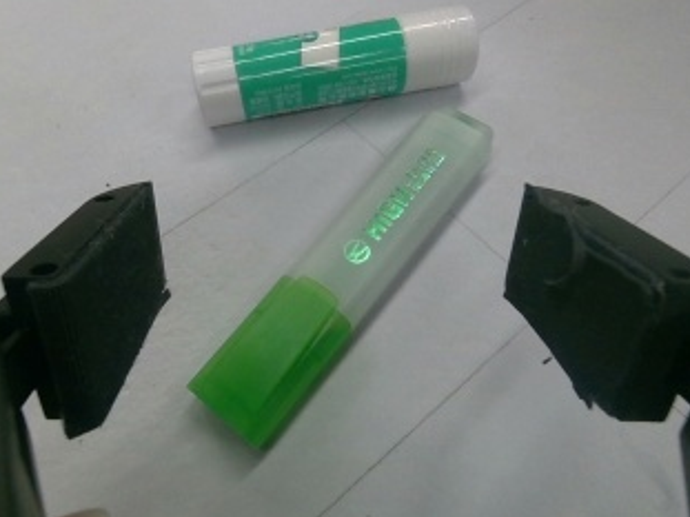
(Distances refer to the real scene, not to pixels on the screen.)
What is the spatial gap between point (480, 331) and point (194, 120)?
123 mm

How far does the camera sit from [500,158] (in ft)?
0.550

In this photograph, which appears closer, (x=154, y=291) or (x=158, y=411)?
(x=154, y=291)

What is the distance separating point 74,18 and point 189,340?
16.1 centimetres

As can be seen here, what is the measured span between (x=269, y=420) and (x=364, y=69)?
0.115m

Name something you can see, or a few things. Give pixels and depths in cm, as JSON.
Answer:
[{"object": "highlighter", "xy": [349, 269], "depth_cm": 13.2}, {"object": "glue stick", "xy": [336, 63], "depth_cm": 15.8}]

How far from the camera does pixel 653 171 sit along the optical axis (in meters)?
0.166

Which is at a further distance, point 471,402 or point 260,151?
point 260,151

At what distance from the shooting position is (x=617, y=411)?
81mm

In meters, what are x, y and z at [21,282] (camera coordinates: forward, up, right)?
(0.067, -0.004, -0.048)

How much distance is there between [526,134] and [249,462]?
0.456 feet

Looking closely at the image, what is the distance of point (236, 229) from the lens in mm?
152

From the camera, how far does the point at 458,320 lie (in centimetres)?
14.0

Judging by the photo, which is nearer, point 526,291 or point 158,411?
point 526,291

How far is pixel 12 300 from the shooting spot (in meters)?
0.068

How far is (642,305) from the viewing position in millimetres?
74

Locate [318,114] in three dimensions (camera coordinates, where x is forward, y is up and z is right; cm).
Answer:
(17.6, 5.3, -1.0)

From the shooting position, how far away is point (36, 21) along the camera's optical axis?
199mm
